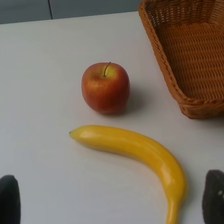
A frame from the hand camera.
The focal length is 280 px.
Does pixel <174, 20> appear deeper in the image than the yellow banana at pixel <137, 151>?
yep
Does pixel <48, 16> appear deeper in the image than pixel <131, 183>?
yep
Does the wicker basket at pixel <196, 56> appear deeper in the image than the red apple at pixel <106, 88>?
yep
